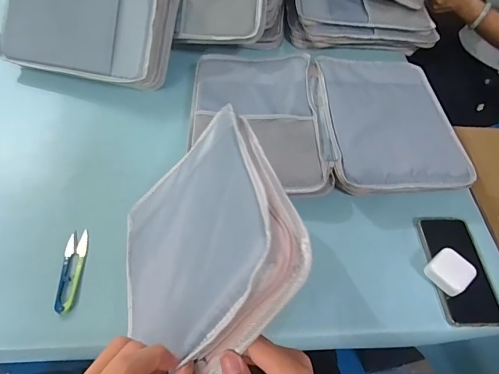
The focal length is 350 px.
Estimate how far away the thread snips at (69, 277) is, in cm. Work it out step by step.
Edges: (76, 232), (59, 314)
True size ≈ 11.6 cm
Apparent size = √((76 - 59)² + (314 - 232)²) = 84 px
Depth = focal length × true size / apparent size = 350 × 11.6 / 84 = 48.3 cm
